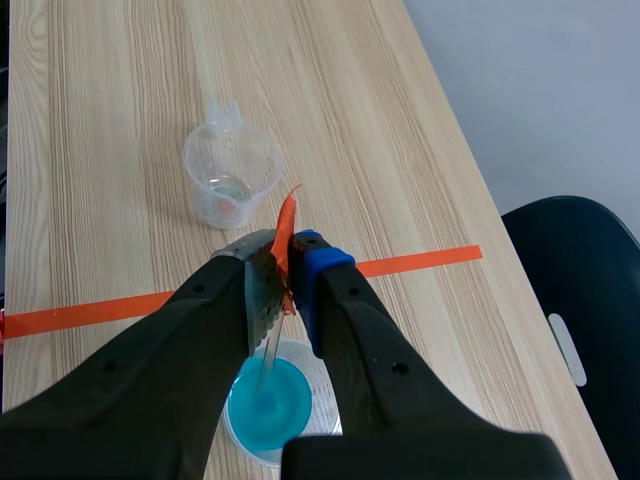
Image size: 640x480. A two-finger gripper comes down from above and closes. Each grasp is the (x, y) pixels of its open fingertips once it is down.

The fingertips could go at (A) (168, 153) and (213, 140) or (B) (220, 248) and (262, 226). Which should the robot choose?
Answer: A

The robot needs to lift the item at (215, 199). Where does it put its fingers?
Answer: [[165, 168], [210, 153]]

